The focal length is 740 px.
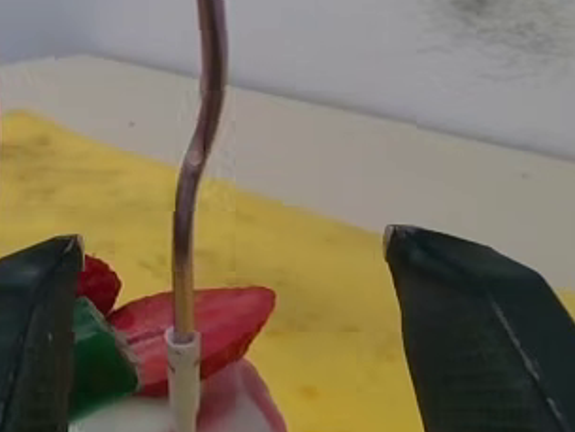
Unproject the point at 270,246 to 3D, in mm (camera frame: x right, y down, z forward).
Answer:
(-9, 15, 377)

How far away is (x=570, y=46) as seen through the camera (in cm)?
56.6

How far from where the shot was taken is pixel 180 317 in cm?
12.4

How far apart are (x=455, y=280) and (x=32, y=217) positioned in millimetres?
334

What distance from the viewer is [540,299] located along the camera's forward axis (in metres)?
0.077

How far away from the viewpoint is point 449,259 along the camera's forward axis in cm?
8.6

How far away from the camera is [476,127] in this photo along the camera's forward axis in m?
0.618

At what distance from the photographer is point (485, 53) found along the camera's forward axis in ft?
1.967

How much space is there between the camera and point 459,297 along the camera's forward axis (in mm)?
82

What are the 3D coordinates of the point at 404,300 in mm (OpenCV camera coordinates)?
(15, 11, 98)

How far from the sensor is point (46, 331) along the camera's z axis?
0.076 metres

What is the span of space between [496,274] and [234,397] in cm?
6.8

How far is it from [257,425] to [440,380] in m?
0.057

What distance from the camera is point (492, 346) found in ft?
0.244

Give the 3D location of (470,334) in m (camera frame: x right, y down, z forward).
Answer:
(0.018, 0.012, 0.079)
